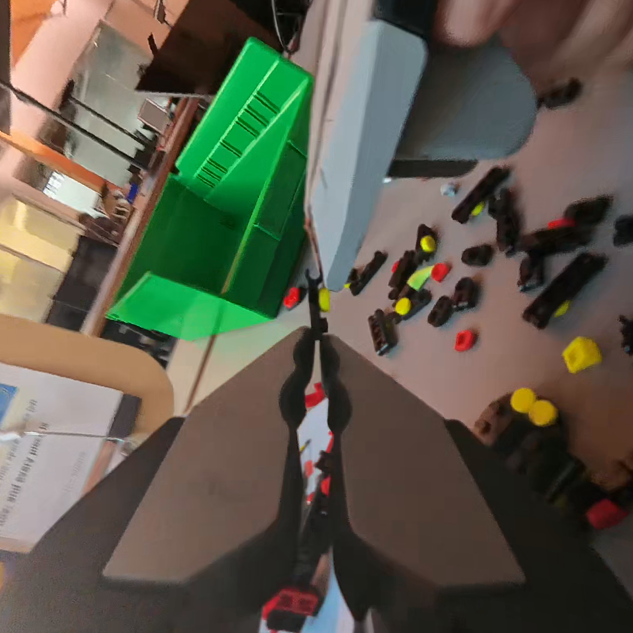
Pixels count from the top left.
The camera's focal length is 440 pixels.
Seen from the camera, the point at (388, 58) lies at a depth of 11.0 cm.
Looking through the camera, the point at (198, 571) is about 6.0 cm away.
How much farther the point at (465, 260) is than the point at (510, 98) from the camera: 6.7 cm.
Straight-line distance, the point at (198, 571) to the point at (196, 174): 57.9 cm.
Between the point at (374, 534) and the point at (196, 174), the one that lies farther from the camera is the point at (196, 174).
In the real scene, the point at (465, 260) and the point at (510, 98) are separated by 7.7 cm, point to point.
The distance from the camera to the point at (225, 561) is 6.2 cm.
